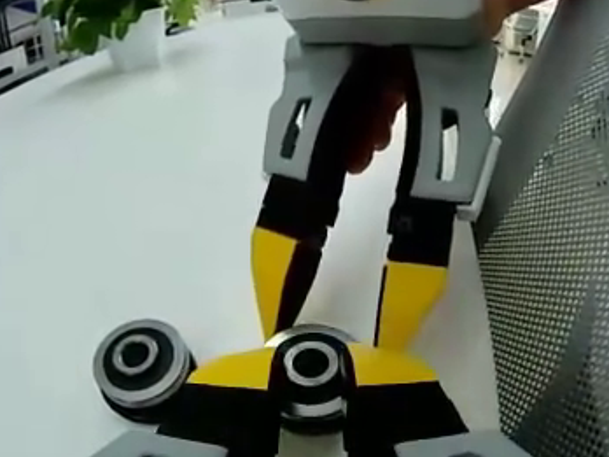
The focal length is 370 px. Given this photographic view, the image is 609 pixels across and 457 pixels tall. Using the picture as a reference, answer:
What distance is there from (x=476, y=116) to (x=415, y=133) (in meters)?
0.024

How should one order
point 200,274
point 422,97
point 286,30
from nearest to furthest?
point 422,97 → point 200,274 → point 286,30

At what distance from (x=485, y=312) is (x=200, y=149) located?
0.893 ft

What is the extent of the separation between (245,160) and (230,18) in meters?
1.677

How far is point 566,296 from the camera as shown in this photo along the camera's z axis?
0.135 meters

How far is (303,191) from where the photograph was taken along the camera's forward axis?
0.471ft

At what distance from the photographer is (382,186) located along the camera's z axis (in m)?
0.256

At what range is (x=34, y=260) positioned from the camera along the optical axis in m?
0.207

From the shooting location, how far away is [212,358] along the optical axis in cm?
15.3

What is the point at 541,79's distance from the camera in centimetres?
19.0

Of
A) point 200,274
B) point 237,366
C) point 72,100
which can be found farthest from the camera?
point 72,100

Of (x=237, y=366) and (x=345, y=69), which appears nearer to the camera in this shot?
(x=237, y=366)

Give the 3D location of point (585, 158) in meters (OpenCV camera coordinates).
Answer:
(0.141, -0.031, 0.145)

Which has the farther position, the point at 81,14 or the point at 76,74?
the point at 76,74

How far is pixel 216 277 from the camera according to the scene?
7.63 inches

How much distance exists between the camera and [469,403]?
12.5 centimetres

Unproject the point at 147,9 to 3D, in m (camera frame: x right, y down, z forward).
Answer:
(-0.341, -0.446, 0.632)

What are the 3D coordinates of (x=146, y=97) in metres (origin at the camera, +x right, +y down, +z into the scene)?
(-0.244, -0.191, 0.501)

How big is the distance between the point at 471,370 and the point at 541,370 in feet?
0.111

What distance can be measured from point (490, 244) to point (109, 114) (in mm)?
484

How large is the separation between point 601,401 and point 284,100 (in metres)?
0.181

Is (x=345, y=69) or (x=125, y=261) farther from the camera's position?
(x=125, y=261)

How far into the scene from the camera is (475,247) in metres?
0.197
